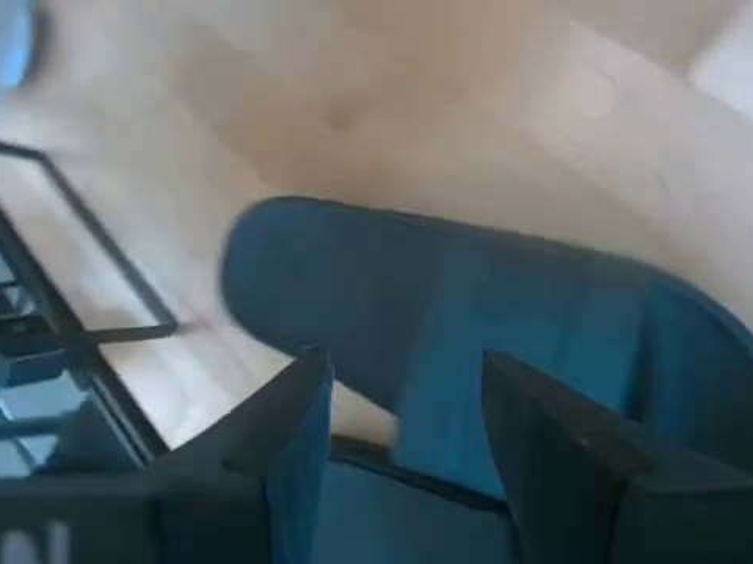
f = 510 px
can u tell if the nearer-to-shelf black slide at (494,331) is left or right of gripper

Right.

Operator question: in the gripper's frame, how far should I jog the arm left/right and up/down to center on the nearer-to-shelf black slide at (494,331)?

0.036 meters to the right and 0.027 meters down.

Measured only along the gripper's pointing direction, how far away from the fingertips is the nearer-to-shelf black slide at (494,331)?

Approximately 0.072 meters.

